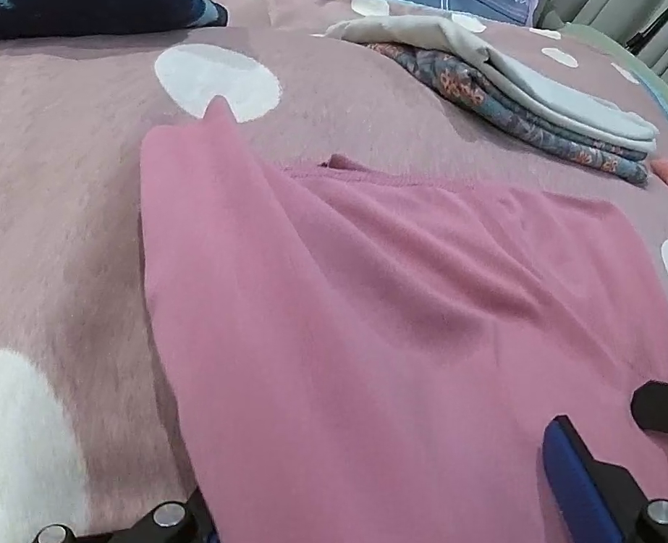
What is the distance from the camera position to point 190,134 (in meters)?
0.142

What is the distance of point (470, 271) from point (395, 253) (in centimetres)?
2.7

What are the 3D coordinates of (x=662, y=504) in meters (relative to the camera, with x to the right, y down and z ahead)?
(0.061, 0.045, 0.059)

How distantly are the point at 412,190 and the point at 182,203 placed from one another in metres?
0.093

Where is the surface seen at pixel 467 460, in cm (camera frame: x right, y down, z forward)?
(3.3, 4.8, 10.2)

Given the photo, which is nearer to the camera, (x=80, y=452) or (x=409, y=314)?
(x=80, y=452)

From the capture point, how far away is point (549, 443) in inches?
4.06

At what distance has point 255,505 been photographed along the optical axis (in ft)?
0.246

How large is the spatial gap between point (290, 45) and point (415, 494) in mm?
260

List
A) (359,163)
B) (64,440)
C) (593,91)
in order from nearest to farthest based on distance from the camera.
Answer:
(64,440) < (359,163) < (593,91)

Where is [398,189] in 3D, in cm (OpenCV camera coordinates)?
(2.5, -3.3, 17.3)

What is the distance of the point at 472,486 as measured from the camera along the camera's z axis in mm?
97

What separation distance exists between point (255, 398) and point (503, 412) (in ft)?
0.242

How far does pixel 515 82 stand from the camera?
0.244 metres

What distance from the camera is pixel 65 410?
8.6 cm

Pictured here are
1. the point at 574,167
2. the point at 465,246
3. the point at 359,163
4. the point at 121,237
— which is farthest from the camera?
the point at 574,167

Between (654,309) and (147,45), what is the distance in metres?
0.284

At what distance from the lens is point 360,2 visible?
24.75 inches

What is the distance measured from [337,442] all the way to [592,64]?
0.836 meters

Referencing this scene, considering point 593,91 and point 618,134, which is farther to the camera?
point 593,91

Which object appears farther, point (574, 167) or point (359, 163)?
point (574, 167)

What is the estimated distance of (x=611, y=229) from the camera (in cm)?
19.2

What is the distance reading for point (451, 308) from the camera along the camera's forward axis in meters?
0.136
